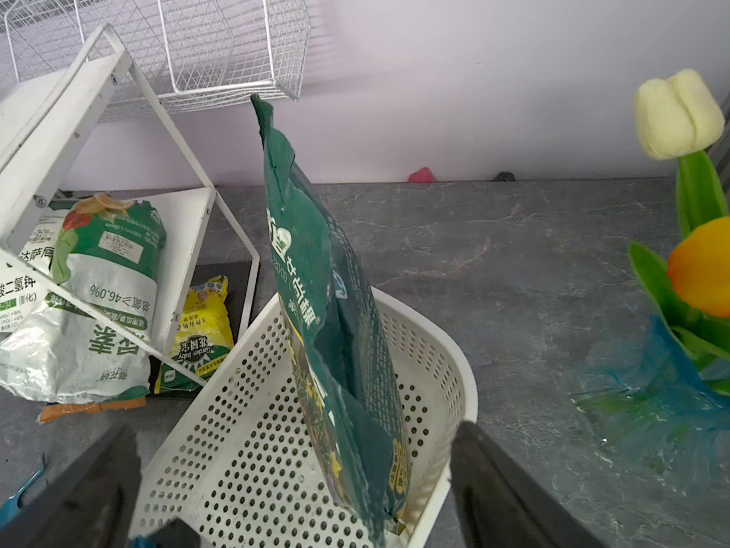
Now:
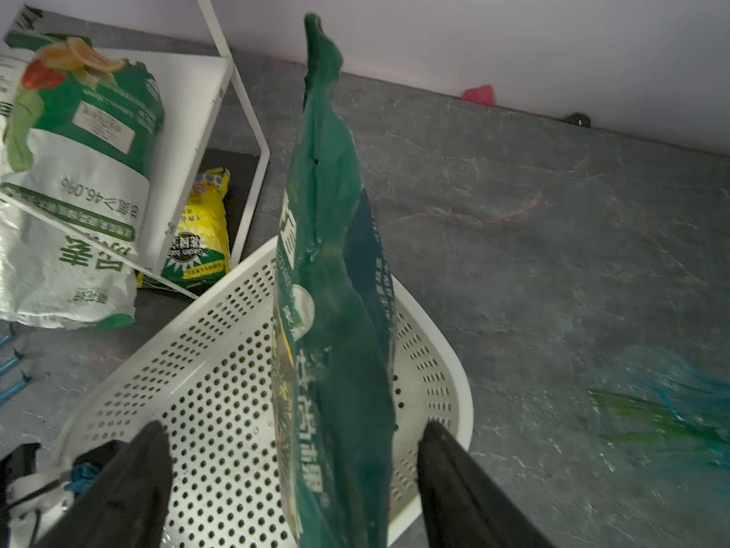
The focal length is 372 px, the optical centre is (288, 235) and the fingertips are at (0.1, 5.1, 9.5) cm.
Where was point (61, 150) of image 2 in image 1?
[90, 265]
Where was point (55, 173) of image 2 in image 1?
[86, 282]
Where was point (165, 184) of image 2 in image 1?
[169, 284]
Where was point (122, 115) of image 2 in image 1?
[133, 237]
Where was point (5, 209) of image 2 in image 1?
[50, 312]
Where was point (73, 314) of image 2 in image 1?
[100, 391]
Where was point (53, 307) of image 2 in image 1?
[84, 387]
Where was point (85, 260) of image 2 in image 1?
[109, 348]
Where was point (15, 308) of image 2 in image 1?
[56, 390]
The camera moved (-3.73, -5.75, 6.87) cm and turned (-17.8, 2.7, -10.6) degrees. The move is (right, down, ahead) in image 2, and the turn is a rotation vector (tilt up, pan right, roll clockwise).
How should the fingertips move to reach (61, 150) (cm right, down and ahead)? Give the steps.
Same point in image 1: (90, 265)
Lens distortion: small, but non-square pixels can throw off triangulation
Estimated depth ≈ 24.2 cm
Right of the camera ≈ -14.9 cm
Down from the camera ≈ -5.1 cm
Offset = (right, down, depth) − fingertips = (-14.9, -5.1, 24.2) − (0.1, 5.1, 9.5) = (-15.0, -10.2, 14.7) cm
Would closing now pinch that exact spot? no
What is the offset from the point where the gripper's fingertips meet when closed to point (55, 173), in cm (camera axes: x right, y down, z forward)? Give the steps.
Same point in image 1: (86, 282)
Lens distortion: small, but non-square pixels can throw off triangulation
Estimated depth ≈ 24.0 cm
Right of the camera ≈ -15.1 cm
Down from the camera ≈ -3.7 cm
Offset = (right, down, depth) − fingertips = (-15.1, -3.7, 24.0) − (0.1, 5.1, 9.5) = (-15.2, -8.8, 14.5) cm
Would closing now pinch that exact spot? no
